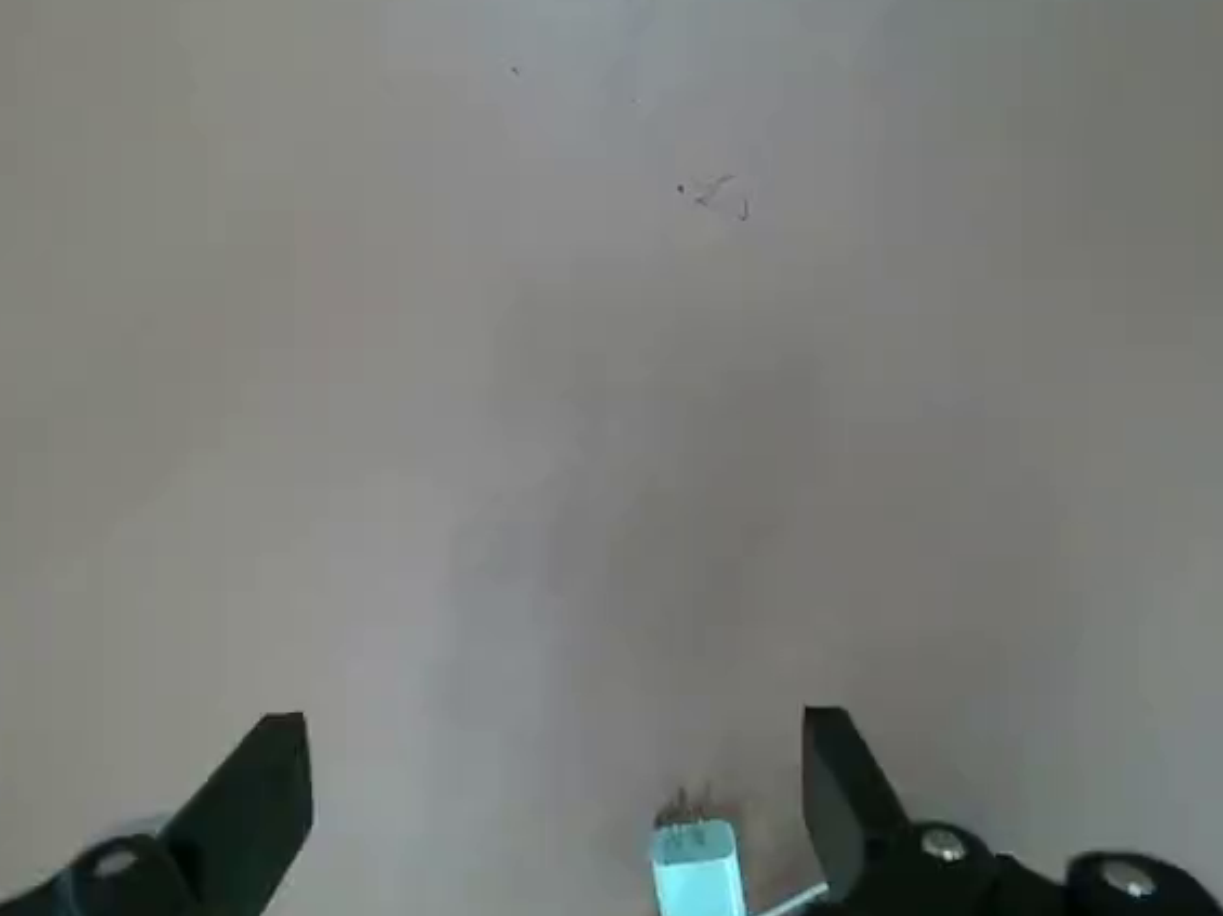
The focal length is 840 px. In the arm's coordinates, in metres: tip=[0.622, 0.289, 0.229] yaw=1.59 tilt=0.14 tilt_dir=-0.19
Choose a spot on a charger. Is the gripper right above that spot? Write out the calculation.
Charger: pixel (693, 878)
Where the gripper would land: (606, 416)
Offset right in the picture ≈ 0.040 m
Offset up in the picture ≈ -0.224 m
Picture right, in the arm's axes = (cos(yaw), sin(yaw)) = (cos(1.59), sin(1.59)) = (-0.019, 1.000)
Picture up, in the arm's axes = (-sin(yaw), cos(yaw)) = (-1.000, -0.019)
Move = offset right · picture right + offset up · picture up = 0.040 · (-0.019, 1.000) + (-0.224) · (-1.000, -0.019) = (0.223, 0.044) m
Goal = tip + move = (0.622, 0.289) + (0.223, 0.044) = (0.845, 0.333) m
Length of the move = √(0.223² + 0.044²) = 0.227 m
Lined up (within 0.02 m)? 0.227 ≥ 0.02, so no
